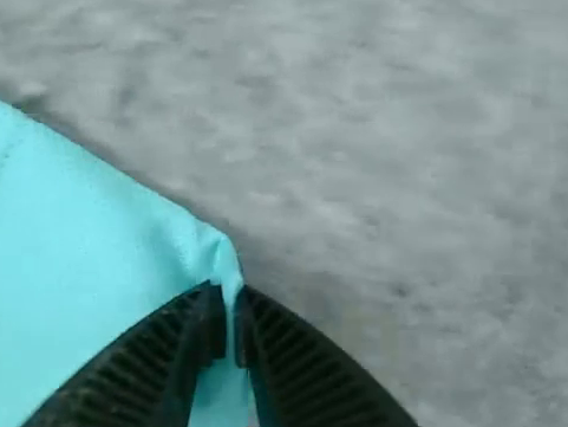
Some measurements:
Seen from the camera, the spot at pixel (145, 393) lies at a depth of 0.092 m.
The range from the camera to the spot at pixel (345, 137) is 0.120 m.
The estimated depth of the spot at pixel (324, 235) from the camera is 0.127 m.
